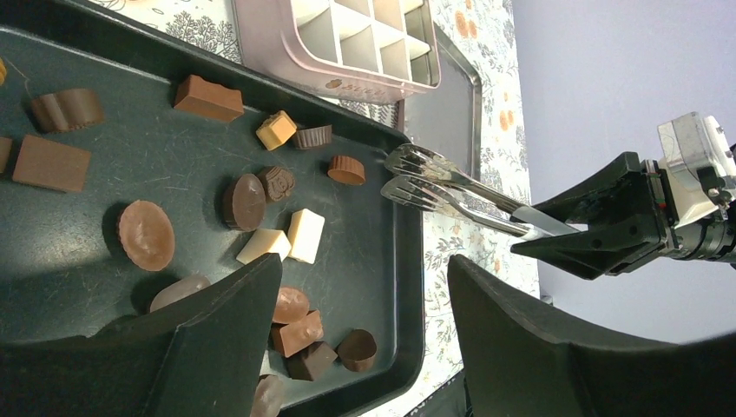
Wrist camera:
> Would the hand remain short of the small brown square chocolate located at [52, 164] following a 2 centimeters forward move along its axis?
yes
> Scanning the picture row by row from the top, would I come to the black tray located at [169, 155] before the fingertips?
yes
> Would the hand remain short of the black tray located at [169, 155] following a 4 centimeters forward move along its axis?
yes
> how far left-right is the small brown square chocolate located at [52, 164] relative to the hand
left: 5.4 inches
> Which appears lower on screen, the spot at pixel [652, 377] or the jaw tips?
the spot at pixel [652, 377]
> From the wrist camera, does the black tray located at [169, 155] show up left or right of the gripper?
left
